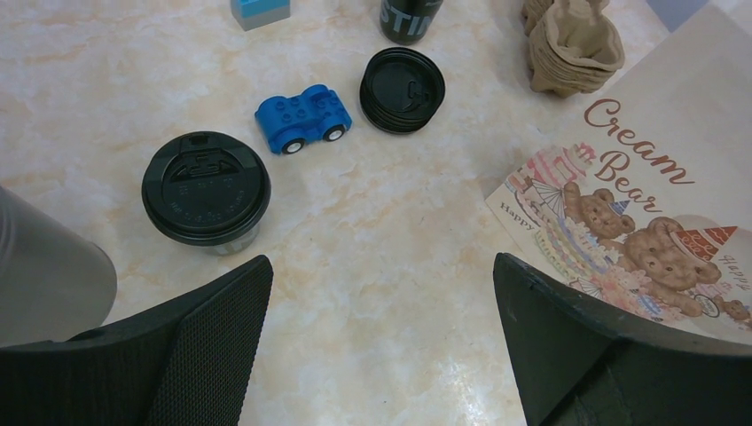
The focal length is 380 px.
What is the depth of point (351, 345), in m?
0.355
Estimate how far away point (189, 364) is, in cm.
8.5
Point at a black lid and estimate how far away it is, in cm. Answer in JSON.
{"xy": [207, 185], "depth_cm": 27.9}
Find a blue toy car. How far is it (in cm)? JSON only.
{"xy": [304, 119], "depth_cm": 39.5}
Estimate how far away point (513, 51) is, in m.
0.560
